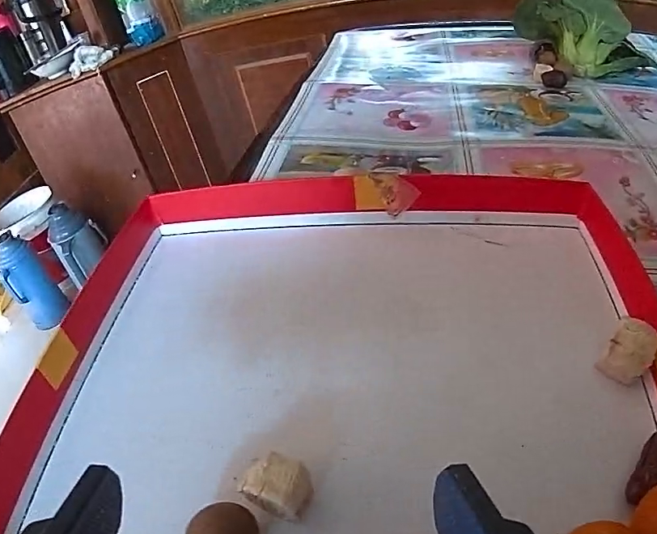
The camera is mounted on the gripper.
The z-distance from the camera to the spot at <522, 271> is 22.2 centimeters.
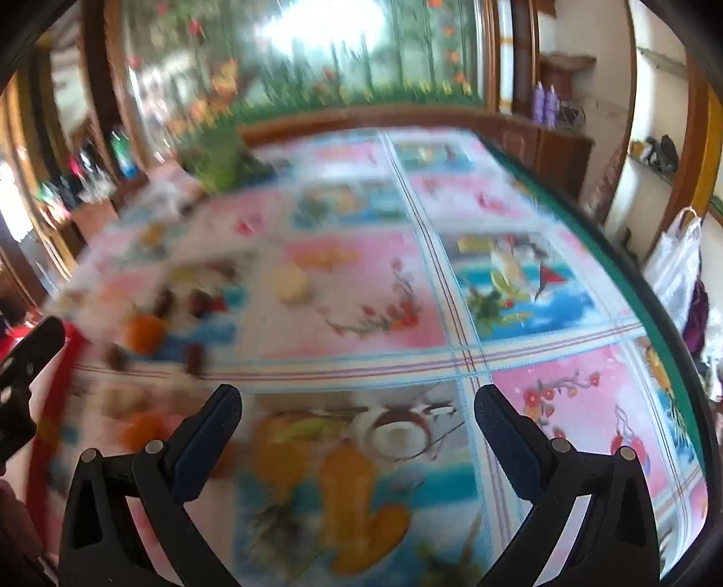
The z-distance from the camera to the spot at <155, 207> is 40.9 centimeters.
